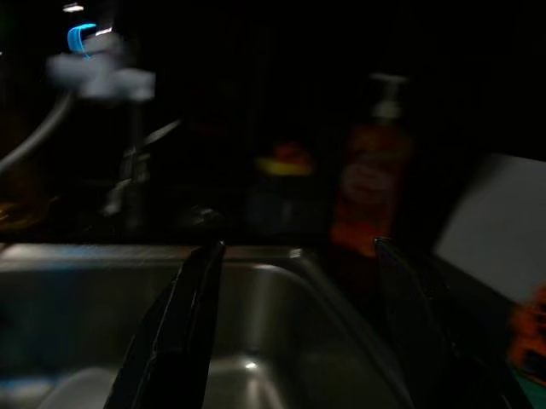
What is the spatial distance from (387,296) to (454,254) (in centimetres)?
52.1

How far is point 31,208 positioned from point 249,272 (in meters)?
0.319

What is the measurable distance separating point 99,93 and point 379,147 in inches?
14.43

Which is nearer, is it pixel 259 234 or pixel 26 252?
pixel 26 252

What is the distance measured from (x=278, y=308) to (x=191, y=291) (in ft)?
1.532

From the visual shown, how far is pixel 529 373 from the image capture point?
0.942 feet

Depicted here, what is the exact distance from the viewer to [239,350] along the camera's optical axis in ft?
1.800

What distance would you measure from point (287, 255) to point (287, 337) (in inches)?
4.93

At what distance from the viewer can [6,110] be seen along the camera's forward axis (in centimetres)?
41.8

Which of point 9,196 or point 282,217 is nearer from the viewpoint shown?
point 9,196

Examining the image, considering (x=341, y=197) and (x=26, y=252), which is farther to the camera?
(x=341, y=197)

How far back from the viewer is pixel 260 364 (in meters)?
0.535

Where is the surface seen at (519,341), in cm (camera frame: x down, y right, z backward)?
(12.6, 21.6, -30.0)

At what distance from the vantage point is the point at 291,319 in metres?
0.501

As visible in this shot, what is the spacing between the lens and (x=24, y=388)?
463 mm

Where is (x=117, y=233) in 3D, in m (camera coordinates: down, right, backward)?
(0.053, -0.228, -0.504)

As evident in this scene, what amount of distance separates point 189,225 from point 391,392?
35.9 cm

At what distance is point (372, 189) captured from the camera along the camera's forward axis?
51.3cm

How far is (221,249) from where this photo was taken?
0.316ft

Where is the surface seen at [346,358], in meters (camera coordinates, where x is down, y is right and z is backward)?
(0.184, 0.085, -0.393)

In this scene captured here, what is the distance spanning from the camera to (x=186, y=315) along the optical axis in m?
0.070
